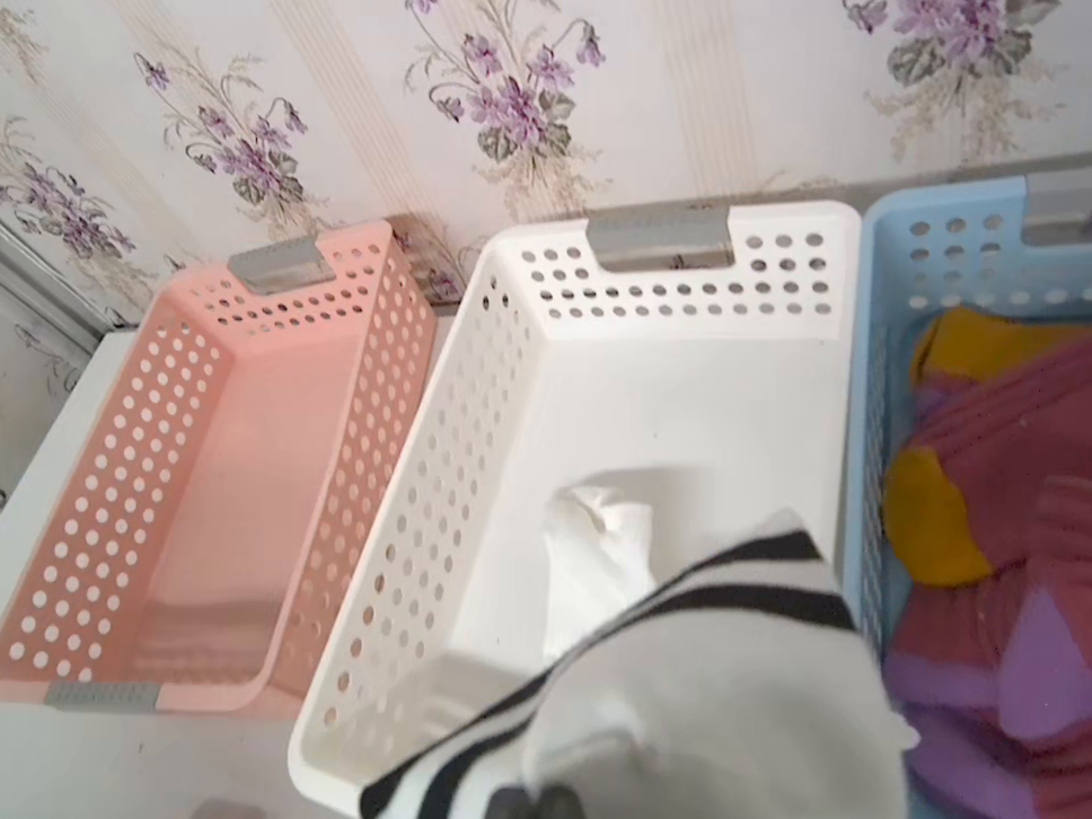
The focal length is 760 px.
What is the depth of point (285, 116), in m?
0.505
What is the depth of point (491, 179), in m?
0.498
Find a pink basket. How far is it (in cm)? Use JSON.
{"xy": [190, 575], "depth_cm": 51.9}
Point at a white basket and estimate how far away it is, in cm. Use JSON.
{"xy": [663, 387], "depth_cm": 44.9}
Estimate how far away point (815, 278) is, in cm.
39.7
